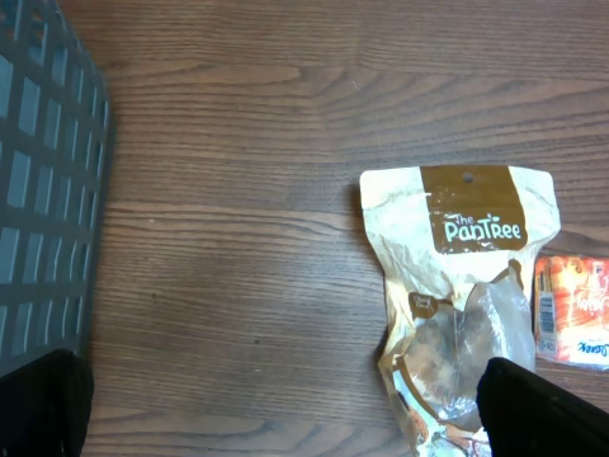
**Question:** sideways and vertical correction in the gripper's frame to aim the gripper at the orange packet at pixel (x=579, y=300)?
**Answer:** Aligning the claw with the orange packet at pixel (x=579, y=300) in the end effector's frame takes 21.3 centimeters to the right and 10.1 centimeters down.

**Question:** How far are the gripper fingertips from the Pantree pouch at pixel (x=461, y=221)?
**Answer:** My estimate: 22.7 centimeters.

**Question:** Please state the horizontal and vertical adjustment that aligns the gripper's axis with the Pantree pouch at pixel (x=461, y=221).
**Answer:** It's 12.3 centimeters to the right and 4.6 centimeters down.

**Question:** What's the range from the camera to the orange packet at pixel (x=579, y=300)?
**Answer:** 29.1 centimeters, roughly.

